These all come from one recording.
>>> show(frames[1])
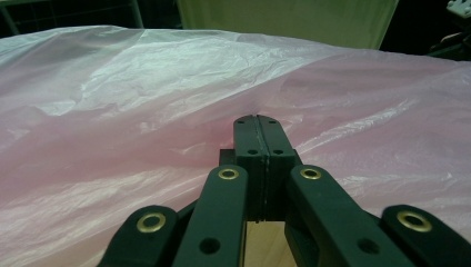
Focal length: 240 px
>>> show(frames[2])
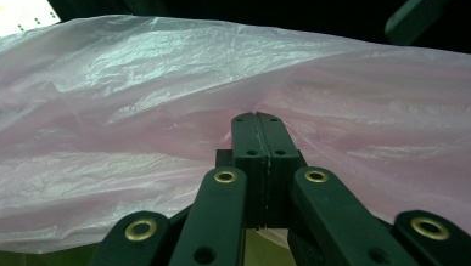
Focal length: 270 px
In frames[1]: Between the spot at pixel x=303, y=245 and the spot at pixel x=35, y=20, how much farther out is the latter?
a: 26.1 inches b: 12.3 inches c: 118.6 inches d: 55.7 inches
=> d
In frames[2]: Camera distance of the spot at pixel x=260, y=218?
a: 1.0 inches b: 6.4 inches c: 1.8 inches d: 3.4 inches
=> d
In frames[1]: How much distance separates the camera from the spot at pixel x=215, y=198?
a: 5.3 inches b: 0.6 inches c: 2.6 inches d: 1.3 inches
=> c
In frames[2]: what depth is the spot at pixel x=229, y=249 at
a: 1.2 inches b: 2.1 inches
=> b
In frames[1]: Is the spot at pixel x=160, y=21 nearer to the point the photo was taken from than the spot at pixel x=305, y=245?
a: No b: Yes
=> a
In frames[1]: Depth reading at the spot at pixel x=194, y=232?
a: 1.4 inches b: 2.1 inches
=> b
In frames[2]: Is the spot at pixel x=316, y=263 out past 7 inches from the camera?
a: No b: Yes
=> a
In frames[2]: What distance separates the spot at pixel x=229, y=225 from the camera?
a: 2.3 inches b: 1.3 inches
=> a
